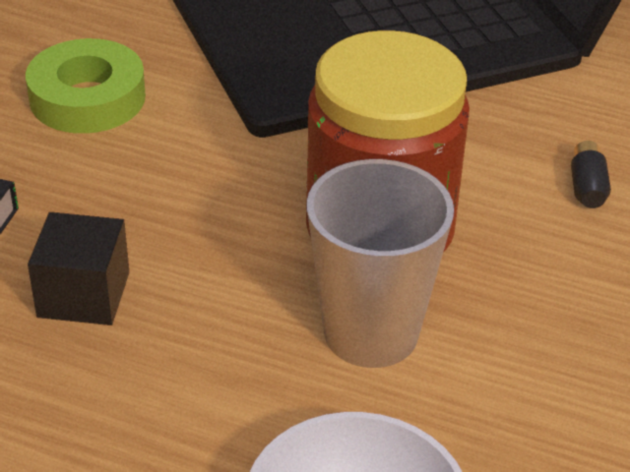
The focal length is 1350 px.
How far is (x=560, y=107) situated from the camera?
79.8 centimetres

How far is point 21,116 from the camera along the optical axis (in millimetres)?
781

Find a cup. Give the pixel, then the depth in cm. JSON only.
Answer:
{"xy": [369, 282], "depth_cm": 59.4}

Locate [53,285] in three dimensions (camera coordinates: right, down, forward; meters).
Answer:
(-0.124, 0.024, 0.644)

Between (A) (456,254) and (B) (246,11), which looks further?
(B) (246,11)

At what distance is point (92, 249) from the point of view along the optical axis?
0.644m

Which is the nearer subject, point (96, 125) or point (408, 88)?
point (408, 88)

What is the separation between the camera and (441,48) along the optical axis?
660 mm

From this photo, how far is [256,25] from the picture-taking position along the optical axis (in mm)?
834

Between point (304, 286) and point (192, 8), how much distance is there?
246 mm

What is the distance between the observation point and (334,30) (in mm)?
831

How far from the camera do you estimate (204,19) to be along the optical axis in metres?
0.838

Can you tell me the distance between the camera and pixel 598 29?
0.812 metres

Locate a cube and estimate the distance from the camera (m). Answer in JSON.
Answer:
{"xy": [79, 268], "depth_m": 0.635}

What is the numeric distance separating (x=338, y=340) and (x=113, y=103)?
217 mm

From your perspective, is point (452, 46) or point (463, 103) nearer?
point (463, 103)

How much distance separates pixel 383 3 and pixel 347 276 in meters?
0.307

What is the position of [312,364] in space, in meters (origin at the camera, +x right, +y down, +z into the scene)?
(-0.001, 0.061, 0.643)

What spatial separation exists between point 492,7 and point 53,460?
420 mm
